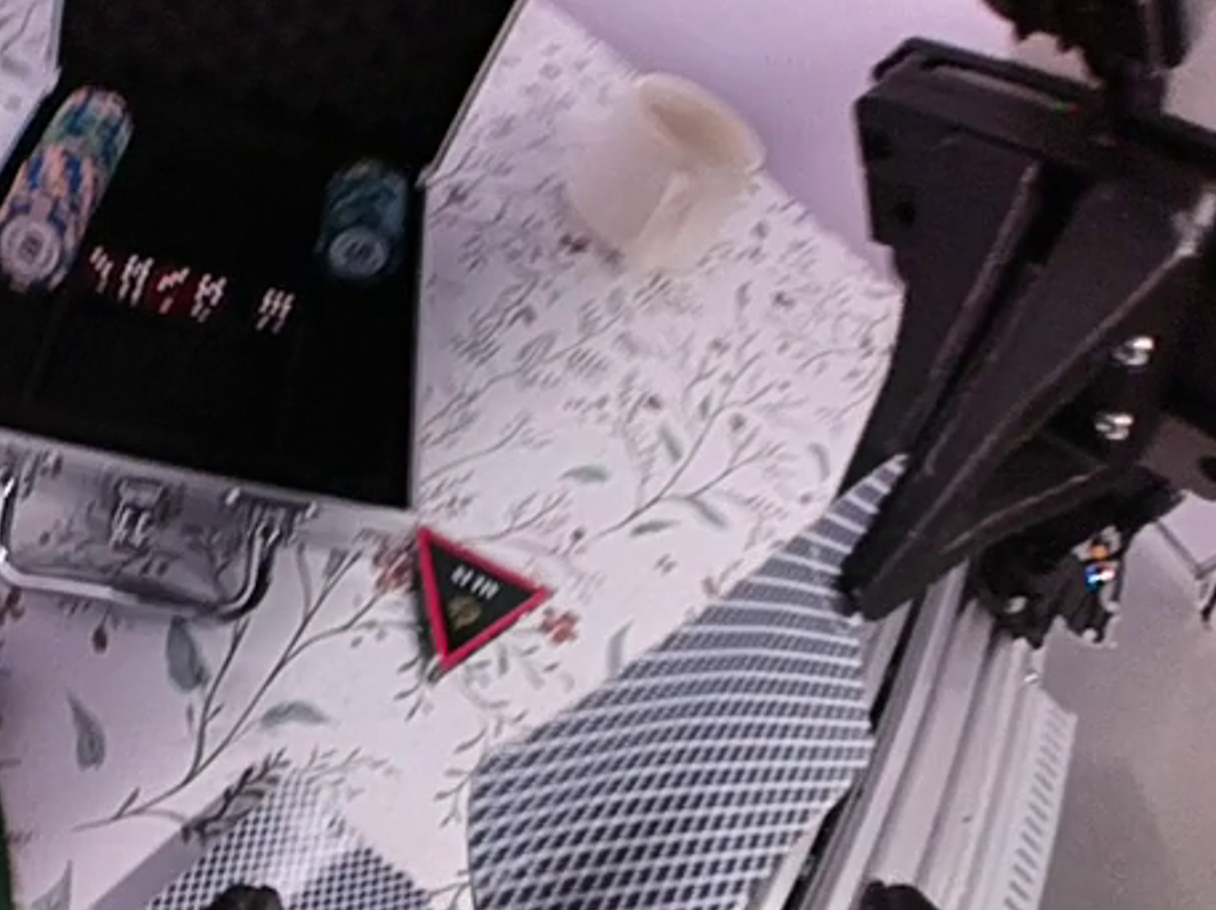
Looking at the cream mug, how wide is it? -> About 9.2 cm
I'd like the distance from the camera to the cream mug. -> About 48.7 cm
